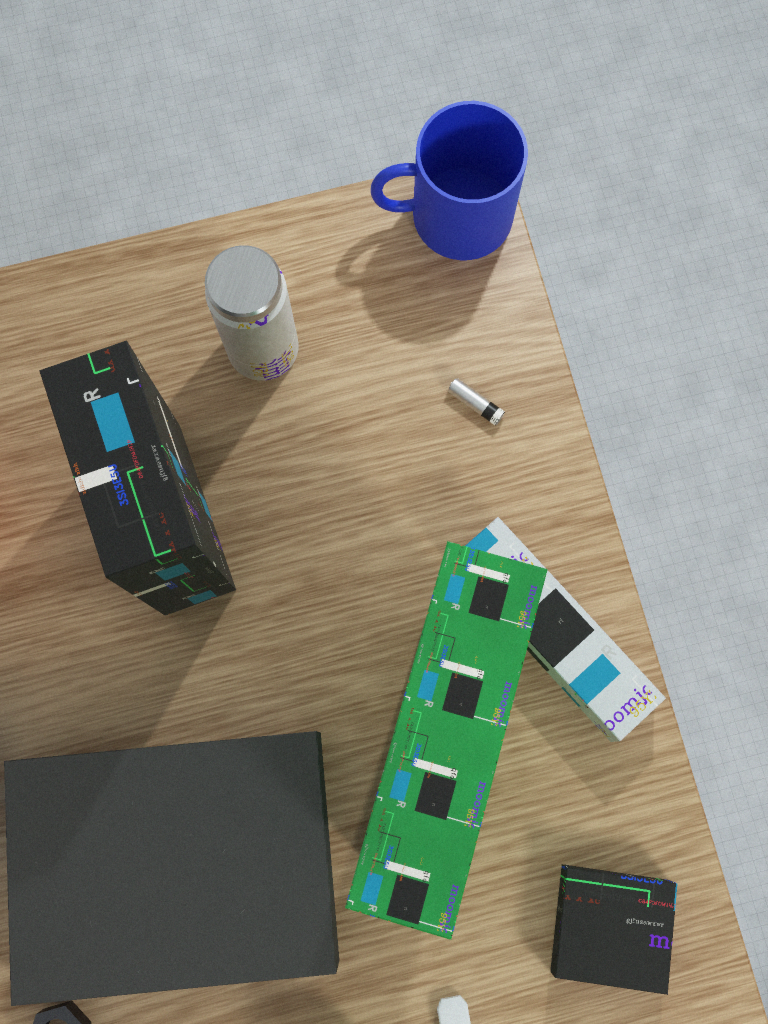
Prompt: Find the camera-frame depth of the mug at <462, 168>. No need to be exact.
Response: 1036 mm

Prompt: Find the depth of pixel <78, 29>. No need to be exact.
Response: 2080 mm

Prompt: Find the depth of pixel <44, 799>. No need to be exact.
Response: 873 mm

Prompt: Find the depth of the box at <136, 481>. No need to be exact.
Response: 768 mm

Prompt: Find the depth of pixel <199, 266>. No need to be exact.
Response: 1022 mm

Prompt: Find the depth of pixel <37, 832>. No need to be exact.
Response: 869 mm

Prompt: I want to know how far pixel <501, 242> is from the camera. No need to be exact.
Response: 1020 mm

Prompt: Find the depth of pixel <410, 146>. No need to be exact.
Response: 2032 mm

